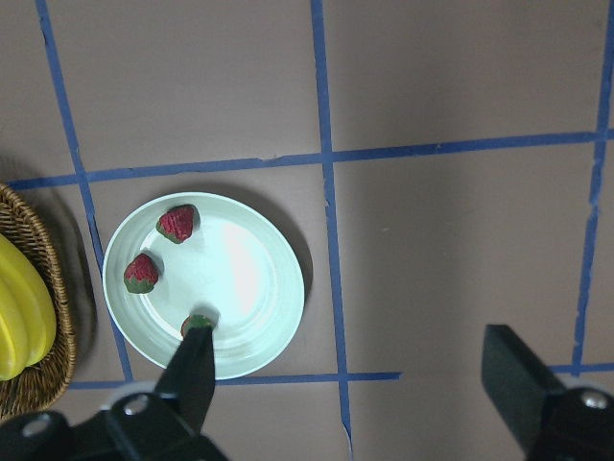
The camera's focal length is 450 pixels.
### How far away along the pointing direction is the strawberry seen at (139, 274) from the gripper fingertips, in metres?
Looks like 0.256 metres.

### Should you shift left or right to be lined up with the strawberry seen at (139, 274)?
For the strawberry seen at (139, 274), it's left.

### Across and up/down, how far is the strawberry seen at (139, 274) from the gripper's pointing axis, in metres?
Shift 0.183 metres left and 0.058 metres down.

